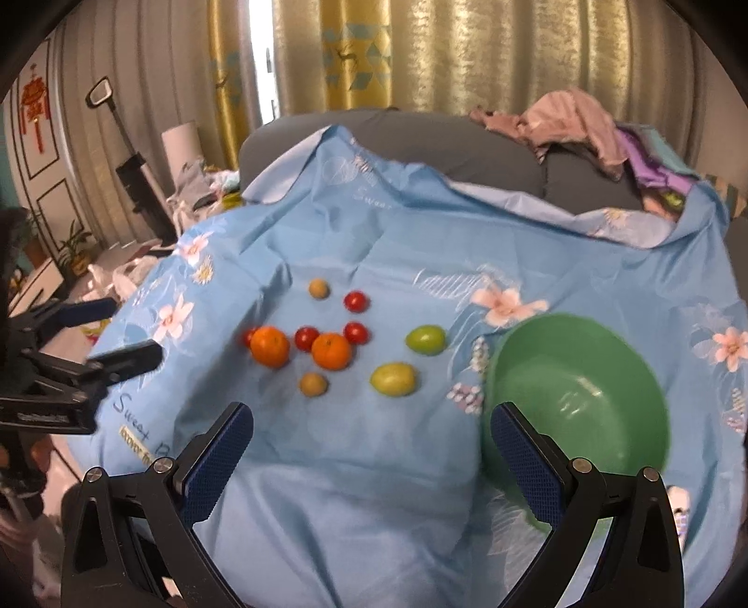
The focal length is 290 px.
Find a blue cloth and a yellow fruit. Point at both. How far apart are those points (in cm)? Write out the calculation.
Blue cloth: pixel (356, 497), depth ≈ 19.2 cm
Yellow fruit: pixel (312, 385), depth ≈ 27.9 cm
Gap in the image plane ≈ 8.6 cm
Depth gap = 27.9 - 19.2 = 8.7 cm
Straight-line distance = √(gap in the image plane² + depth gap²) = √(8.6² + 8.7²) = 12.2 cm
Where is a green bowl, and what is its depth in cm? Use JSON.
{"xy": [580, 385], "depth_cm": 25.9}
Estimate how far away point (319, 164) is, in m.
0.57
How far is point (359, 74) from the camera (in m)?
0.73
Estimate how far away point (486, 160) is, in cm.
51.3
